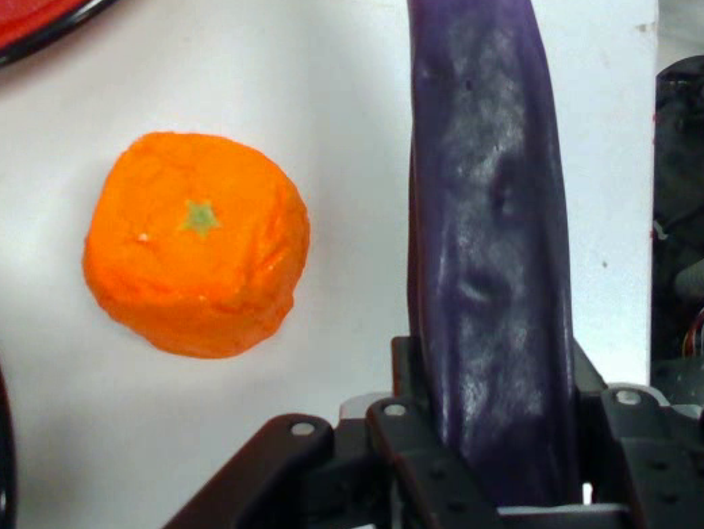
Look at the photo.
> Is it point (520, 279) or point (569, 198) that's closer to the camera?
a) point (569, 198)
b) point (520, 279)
b)
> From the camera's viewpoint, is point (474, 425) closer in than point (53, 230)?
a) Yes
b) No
a)
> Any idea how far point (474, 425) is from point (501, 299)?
0.025m
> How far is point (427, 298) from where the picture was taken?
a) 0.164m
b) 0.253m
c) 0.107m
a)
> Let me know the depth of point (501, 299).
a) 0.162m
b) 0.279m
a)
